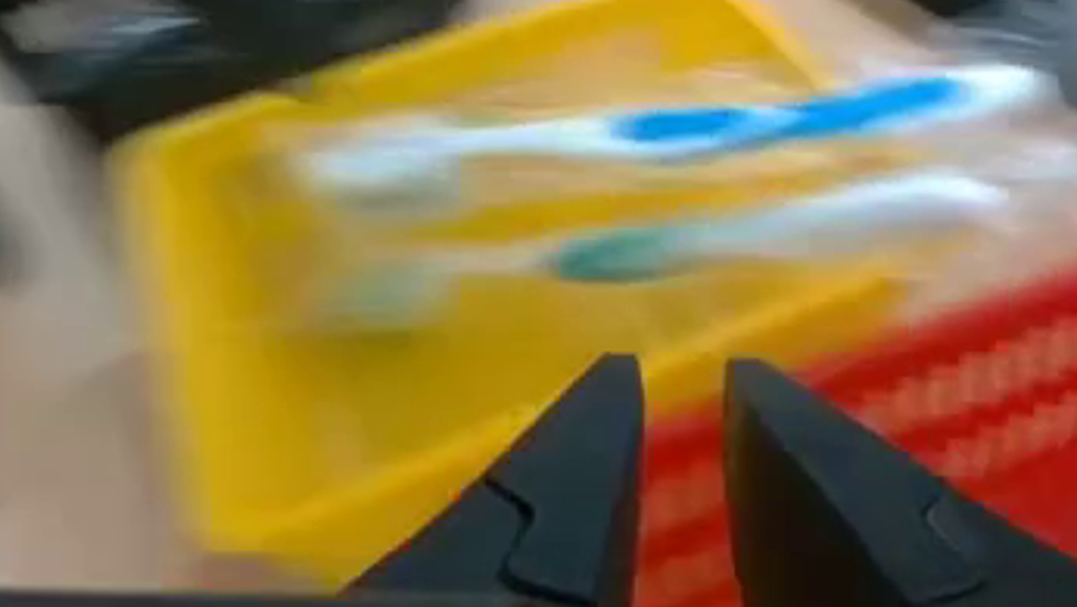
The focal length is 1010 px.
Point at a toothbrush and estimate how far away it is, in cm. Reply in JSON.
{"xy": [393, 169], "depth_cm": 22.8}
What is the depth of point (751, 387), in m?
0.095
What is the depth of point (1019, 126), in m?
0.202
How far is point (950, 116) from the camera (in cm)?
20.6
